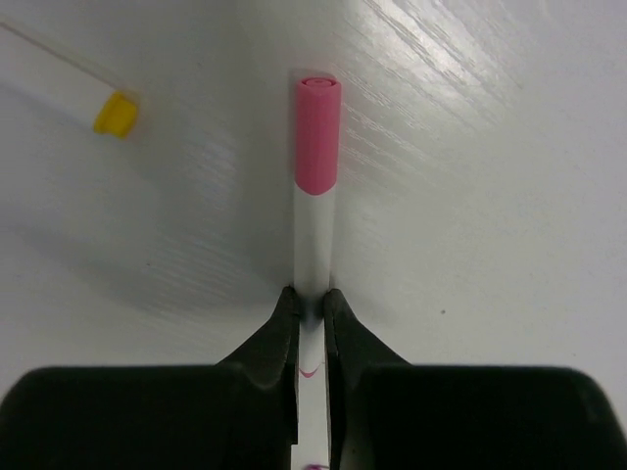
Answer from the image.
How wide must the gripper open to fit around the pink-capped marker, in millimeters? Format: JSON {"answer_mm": 12}
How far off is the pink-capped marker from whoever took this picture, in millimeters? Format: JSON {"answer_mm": 100}
